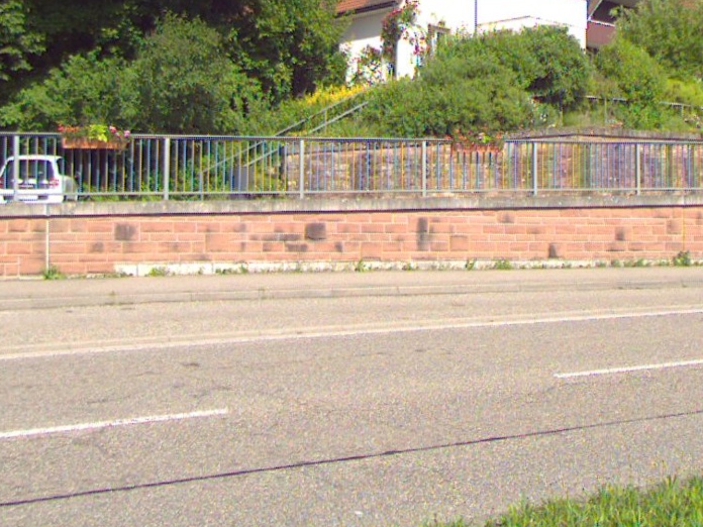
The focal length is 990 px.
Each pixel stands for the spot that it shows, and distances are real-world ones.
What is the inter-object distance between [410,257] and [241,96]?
11.8 m

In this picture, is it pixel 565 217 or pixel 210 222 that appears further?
pixel 565 217

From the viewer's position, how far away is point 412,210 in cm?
1738

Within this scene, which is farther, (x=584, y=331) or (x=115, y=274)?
(x=115, y=274)

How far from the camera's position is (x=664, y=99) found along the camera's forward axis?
3116 centimetres

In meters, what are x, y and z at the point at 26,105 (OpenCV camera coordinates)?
(-9.10, -4.28, 27.69)

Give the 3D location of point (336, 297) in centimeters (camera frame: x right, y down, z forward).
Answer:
(-19, 41, 1294)

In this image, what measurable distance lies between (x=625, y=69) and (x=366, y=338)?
21871mm

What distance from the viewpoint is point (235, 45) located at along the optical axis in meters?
29.1

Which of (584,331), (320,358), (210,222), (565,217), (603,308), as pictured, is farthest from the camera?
(565,217)

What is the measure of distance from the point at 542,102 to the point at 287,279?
47.2 feet

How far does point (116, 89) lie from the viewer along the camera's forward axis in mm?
24367

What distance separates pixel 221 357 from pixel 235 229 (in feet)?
25.3

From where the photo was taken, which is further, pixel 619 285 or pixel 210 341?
pixel 619 285

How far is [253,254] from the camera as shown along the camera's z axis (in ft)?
53.5

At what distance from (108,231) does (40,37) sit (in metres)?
21.4

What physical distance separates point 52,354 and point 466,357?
11.9ft

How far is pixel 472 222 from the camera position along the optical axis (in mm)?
17856

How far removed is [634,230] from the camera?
19154 mm

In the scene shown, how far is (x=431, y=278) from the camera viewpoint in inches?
570

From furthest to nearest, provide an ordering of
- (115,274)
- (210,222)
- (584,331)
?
1. (210,222)
2. (115,274)
3. (584,331)

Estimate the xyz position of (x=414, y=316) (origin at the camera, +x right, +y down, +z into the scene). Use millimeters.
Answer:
(723, 576, 11516)

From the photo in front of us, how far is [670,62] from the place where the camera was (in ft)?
120
